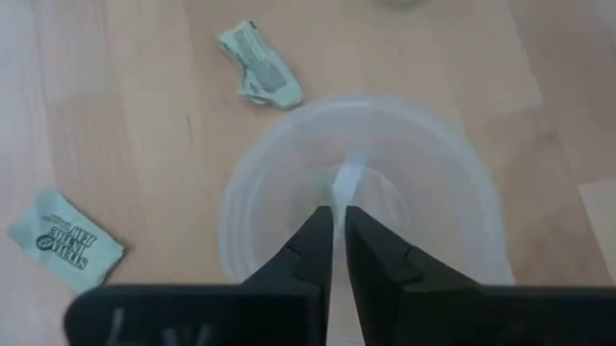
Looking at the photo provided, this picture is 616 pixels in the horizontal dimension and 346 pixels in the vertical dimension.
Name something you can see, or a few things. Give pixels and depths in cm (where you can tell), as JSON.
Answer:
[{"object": "white plastic cup", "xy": [249, 192]}, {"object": "thin packet", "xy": [348, 181], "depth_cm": 13.9}]

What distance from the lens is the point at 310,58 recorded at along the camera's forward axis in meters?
0.18

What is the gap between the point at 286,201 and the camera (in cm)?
13.7

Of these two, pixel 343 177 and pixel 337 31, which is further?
pixel 337 31

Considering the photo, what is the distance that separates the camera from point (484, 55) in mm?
180

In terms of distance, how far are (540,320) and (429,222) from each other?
0.335ft

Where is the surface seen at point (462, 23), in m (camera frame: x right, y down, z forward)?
(0.090, -0.088, 0.183)

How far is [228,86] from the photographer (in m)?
0.18

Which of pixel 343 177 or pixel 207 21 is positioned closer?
pixel 343 177

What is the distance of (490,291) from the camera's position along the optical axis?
0.04 m

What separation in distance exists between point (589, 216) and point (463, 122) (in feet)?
0.27

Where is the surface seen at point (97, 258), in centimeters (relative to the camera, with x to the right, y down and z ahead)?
(-11.7, 4.7, 17.2)

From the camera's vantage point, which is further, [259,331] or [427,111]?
[427,111]

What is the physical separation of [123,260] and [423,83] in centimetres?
19.7

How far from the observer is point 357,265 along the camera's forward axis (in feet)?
0.29

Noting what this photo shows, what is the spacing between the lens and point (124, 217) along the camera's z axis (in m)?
0.18

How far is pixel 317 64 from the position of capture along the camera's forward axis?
7.22 inches

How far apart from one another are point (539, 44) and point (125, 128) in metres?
0.25
